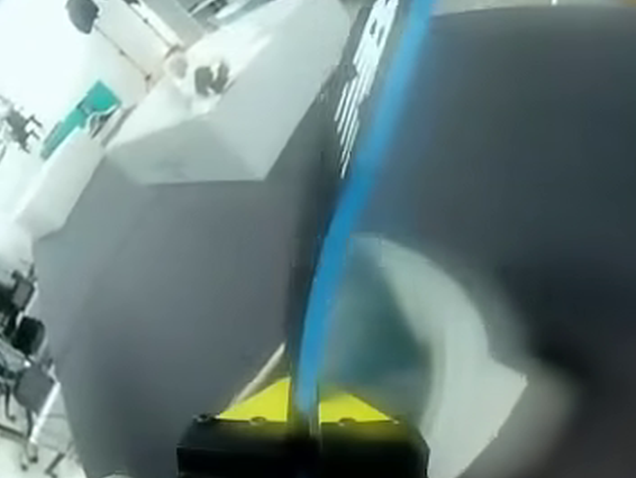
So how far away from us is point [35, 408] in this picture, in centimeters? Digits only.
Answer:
140.9
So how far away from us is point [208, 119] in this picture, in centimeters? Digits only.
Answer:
34.9
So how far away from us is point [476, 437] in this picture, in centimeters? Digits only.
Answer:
16.3
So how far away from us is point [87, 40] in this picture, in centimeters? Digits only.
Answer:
341.4
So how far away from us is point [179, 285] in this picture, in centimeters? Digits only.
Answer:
39.3
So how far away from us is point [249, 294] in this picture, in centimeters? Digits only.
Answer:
32.1
